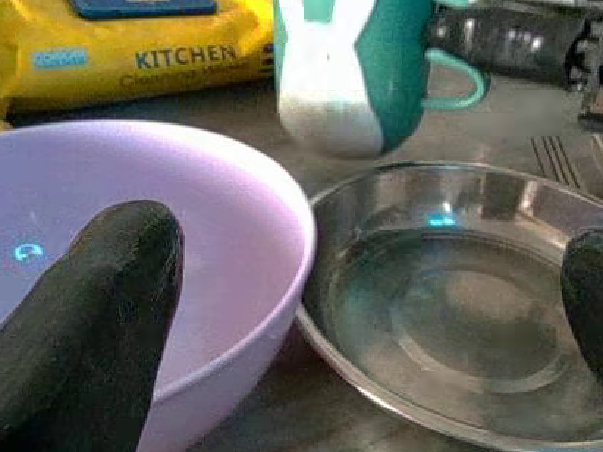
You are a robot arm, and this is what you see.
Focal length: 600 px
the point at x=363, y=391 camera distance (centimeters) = 17.9
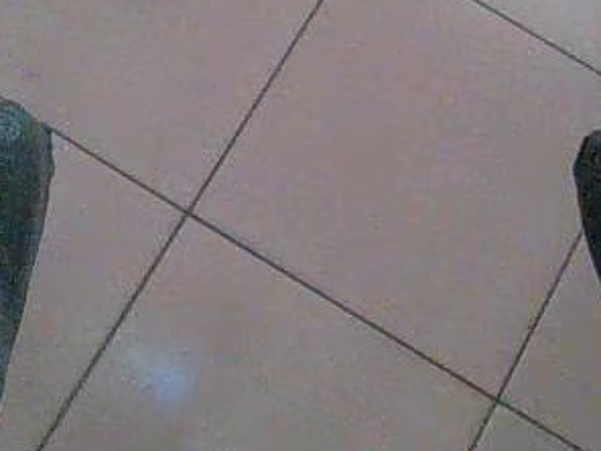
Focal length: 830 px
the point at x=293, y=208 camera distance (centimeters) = 71.5
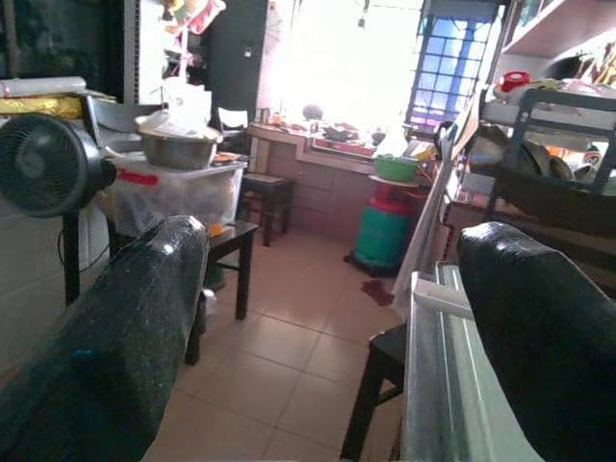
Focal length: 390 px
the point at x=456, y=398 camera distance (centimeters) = 27.4
